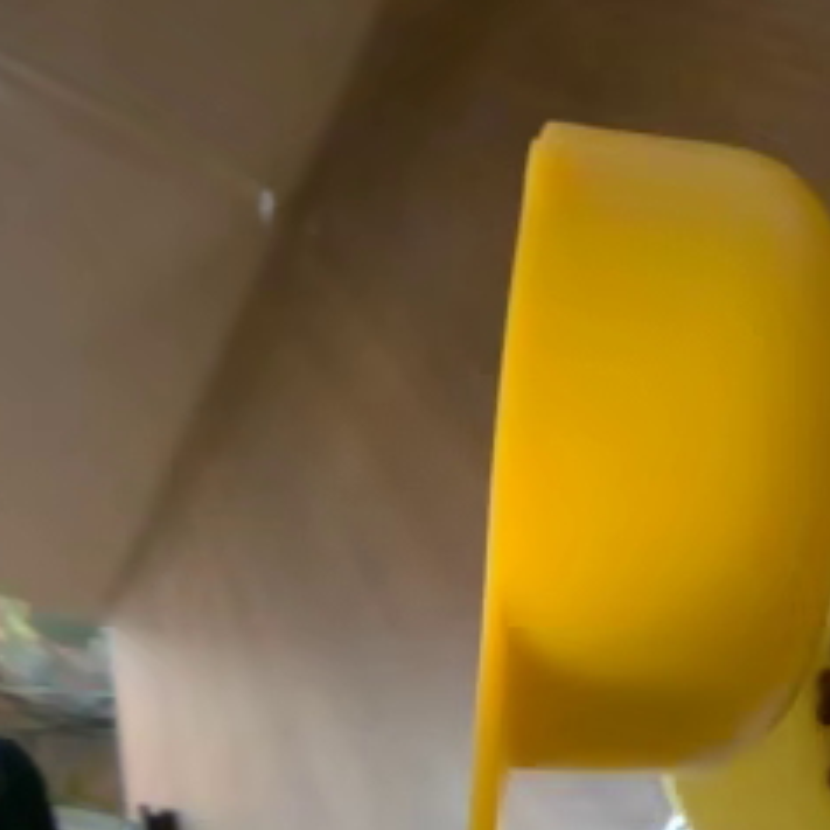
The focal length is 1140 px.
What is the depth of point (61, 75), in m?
0.806
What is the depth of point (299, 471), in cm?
69.3
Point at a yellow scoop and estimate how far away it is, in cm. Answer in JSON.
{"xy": [674, 429], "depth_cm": 9.6}
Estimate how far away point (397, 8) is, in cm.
80.9
